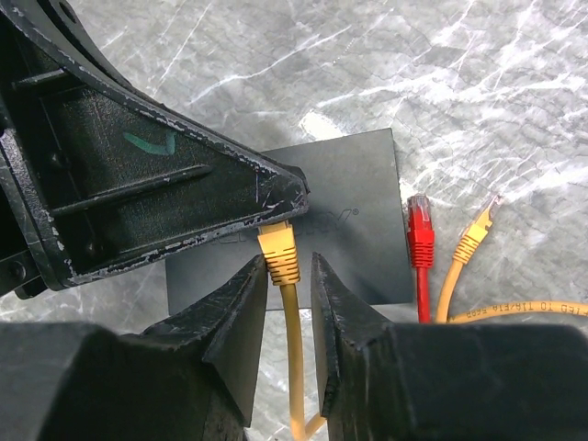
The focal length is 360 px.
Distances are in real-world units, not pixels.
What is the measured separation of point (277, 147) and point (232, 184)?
133 millimetres

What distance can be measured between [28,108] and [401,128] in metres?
0.191

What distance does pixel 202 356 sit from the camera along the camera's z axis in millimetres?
61

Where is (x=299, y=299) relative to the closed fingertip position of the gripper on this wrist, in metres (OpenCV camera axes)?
(0.005, 0.030, 0.070)

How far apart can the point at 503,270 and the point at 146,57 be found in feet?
0.990

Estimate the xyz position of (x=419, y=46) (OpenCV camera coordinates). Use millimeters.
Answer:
(75, -109, 228)

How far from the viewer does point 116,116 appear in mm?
117

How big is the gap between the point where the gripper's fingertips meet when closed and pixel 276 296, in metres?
0.098

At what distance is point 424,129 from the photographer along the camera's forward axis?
22.5 cm

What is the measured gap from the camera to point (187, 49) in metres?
0.279

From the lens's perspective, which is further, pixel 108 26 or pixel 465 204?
pixel 108 26

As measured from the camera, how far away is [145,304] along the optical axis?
0.277 m

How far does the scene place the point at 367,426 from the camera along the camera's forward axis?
0.046 m

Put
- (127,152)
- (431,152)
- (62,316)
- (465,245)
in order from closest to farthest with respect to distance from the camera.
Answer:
(127,152), (465,245), (431,152), (62,316)

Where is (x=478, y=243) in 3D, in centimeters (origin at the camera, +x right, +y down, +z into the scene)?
(9.8, 1.4, 19.9)

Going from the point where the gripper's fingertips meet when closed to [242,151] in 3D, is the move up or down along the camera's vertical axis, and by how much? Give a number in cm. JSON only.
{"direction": "up", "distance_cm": 4.2}

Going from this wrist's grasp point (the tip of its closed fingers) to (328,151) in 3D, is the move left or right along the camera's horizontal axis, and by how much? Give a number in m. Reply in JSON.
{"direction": "right", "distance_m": 0.022}

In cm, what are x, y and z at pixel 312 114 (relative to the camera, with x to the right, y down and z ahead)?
(0.8, -7.1, 24.7)

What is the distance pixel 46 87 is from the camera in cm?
10.9

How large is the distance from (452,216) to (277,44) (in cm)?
16.8

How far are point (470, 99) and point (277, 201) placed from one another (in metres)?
0.157

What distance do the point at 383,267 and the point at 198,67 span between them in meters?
0.203

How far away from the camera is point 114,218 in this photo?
123mm

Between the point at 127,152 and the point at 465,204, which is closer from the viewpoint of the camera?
the point at 127,152

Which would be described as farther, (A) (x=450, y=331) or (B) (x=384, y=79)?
(B) (x=384, y=79)

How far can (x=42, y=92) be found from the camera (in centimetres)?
11.0

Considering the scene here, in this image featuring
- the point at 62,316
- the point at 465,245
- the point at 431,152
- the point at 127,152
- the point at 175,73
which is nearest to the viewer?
the point at 127,152
